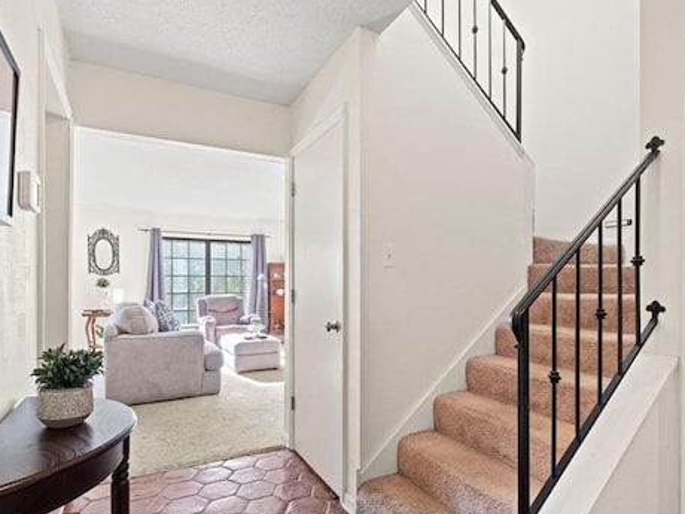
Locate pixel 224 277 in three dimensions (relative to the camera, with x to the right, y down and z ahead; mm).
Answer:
(-2362, 439, 9043)

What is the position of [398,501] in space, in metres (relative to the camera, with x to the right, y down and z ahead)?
(0.26, 1.12, 1.94)

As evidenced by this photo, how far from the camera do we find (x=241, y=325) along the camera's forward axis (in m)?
7.79

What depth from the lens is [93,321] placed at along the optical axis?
291 inches

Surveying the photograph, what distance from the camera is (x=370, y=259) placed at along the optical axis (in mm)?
2249

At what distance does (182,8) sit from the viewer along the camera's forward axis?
7.29 ft

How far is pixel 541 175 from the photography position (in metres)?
3.70

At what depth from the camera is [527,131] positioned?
12.7ft

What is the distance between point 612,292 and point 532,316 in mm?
467

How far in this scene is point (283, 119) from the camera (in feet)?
10.8

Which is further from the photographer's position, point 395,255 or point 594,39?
point 594,39

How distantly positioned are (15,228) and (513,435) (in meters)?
2.03

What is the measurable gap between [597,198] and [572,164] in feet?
1.26

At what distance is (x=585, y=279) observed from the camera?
2590mm

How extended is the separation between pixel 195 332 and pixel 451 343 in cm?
311

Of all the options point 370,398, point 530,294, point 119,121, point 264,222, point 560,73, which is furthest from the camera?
point 264,222

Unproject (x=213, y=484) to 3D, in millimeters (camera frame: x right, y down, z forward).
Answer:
(-758, 1356, 2599)

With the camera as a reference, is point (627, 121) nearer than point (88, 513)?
No

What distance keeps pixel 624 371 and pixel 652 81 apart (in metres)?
1.14

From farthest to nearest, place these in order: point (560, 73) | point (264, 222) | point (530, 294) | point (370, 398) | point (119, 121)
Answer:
point (264, 222) > point (560, 73) > point (119, 121) > point (370, 398) > point (530, 294)

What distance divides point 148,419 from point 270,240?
569 cm

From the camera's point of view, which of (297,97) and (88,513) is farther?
(297,97)

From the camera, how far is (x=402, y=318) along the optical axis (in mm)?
2337
